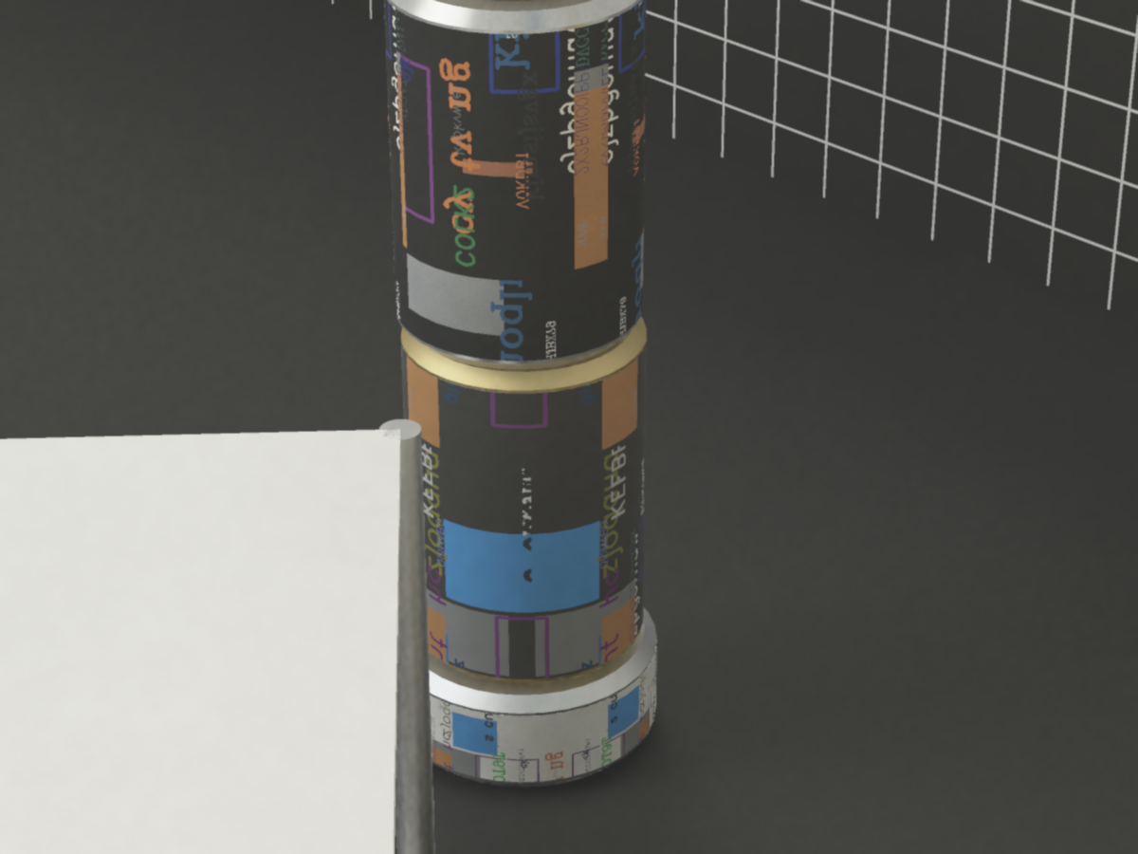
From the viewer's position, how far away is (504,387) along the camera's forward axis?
0.80 m

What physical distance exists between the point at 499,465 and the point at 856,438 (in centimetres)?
28.1

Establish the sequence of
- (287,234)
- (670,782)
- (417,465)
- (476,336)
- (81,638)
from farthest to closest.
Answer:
1. (287,234)
2. (670,782)
3. (476,336)
4. (417,465)
5. (81,638)

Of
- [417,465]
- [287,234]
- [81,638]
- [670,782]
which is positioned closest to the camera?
[81,638]

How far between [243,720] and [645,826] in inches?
12.21

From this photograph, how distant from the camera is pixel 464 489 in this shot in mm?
821

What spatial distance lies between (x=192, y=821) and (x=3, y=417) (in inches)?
22.50

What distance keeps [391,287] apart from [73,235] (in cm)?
15.3

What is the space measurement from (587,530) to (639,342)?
59 mm

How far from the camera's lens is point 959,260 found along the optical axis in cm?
119.7

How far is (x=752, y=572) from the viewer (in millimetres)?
977

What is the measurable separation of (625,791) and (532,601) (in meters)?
0.07

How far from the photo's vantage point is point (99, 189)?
4.149 feet

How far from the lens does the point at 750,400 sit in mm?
1087

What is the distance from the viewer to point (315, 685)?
22.45 inches

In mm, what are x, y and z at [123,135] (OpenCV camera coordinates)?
(-213, -139, 1319)

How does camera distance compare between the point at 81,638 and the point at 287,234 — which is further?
the point at 287,234

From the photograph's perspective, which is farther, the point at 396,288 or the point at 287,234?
the point at 287,234

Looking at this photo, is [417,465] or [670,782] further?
[670,782]

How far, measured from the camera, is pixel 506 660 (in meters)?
0.85

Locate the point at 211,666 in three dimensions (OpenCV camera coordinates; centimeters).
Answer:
(-7.5, 5.0, 57.6)

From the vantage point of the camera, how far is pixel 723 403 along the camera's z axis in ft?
3.56

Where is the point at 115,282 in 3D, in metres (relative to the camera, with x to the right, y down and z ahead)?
(-0.194, -0.062, 1.181)
